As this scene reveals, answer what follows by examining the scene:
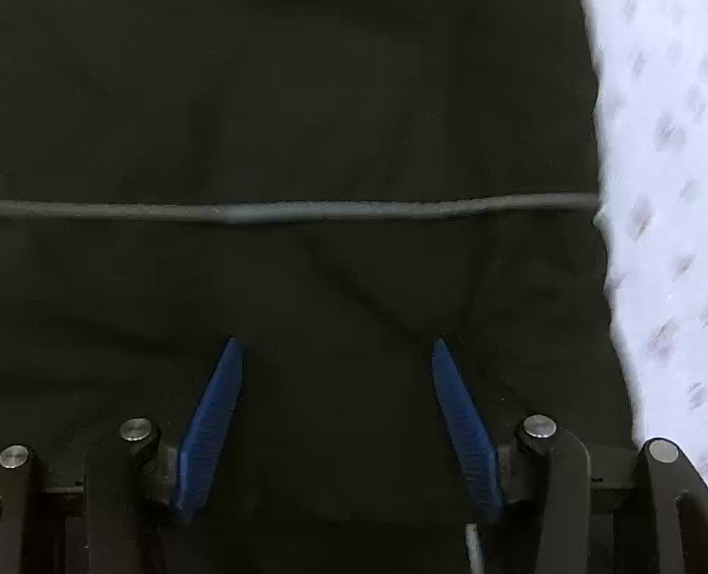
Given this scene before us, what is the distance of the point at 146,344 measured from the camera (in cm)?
15.4

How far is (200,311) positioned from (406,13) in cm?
15.6

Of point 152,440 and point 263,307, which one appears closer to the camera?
point 152,440

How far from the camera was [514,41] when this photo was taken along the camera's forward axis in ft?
0.570

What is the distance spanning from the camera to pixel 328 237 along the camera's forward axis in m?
0.168

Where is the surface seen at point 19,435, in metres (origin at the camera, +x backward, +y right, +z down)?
(-0.131, -0.131, 0.065)

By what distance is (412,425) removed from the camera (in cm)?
16.6

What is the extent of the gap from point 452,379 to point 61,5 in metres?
0.232

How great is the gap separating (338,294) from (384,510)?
88mm

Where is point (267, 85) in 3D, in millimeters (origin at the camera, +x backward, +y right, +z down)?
(-166, -36, -82)

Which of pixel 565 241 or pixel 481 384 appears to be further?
pixel 565 241

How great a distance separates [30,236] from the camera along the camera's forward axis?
0.473ft

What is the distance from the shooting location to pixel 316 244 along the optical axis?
0.167m

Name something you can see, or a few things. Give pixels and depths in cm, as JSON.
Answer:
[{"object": "jacket", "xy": [231, 76], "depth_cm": 16.3}]

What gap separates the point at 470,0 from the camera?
17.3cm

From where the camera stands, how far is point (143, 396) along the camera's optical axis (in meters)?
0.148

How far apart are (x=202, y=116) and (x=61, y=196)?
6.8 cm
